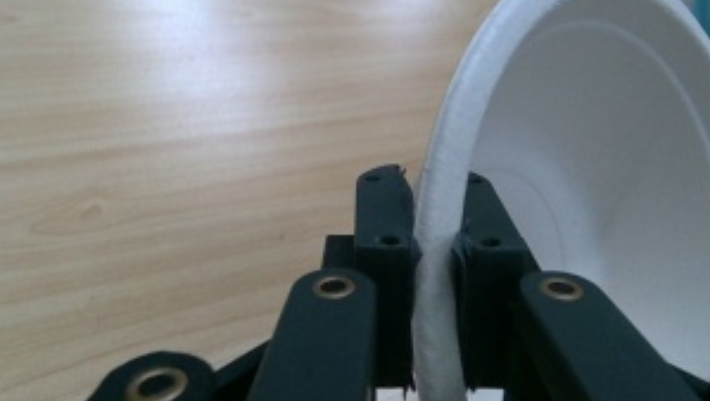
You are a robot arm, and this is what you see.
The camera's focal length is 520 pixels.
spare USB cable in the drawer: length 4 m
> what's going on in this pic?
A black two-finger gripper is pinching the rim of a white bowl-like container over a light wood-grain surface.
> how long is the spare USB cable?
The spare USB cable is 4 m long.
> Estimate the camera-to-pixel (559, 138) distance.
The depth is 17.6 cm.
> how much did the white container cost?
can't tell from a photo
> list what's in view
gripper, white container, wood-grain surface
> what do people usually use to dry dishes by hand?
a dish towel
